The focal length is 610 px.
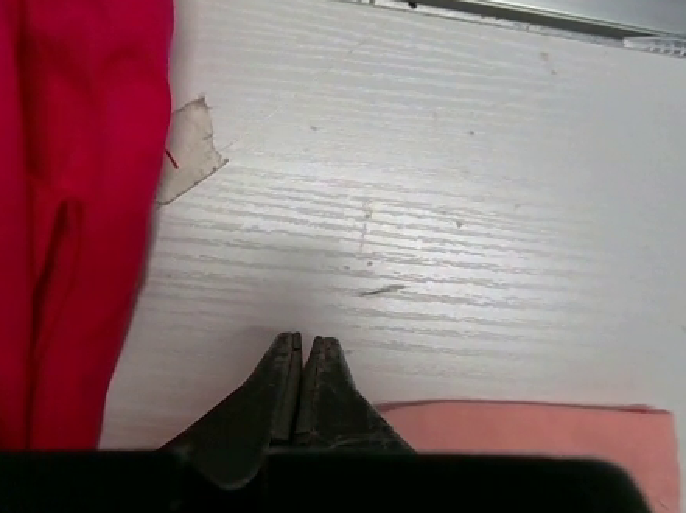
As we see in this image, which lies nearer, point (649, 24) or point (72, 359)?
point (72, 359)

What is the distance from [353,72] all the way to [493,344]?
0.289 ft

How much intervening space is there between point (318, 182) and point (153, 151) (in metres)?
0.046

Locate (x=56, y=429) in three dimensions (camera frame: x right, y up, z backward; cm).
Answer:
(-7.3, -4.4, -15.1)

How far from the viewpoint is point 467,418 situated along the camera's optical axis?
0.173 meters

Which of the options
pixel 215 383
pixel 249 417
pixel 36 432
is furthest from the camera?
pixel 215 383

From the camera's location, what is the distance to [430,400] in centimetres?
17.4

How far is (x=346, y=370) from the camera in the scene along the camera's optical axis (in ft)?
0.387

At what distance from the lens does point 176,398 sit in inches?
6.66

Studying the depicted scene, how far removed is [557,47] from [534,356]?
91mm

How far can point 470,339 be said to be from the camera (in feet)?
0.577

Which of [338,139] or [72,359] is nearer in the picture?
[72,359]

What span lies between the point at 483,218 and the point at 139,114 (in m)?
0.098

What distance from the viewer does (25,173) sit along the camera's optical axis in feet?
0.482

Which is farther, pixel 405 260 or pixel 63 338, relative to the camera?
pixel 405 260

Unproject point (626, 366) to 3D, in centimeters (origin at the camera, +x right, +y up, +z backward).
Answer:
(8.3, -3.2, -17.9)

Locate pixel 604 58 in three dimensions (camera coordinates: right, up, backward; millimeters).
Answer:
(77, 58, -183)

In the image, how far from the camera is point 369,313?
0.572 feet

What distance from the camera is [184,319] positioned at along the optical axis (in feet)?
0.559

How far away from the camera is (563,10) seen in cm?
19.0

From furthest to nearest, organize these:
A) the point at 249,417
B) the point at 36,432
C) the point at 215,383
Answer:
the point at 215,383 > the point at 36,432 > the point at 249,417
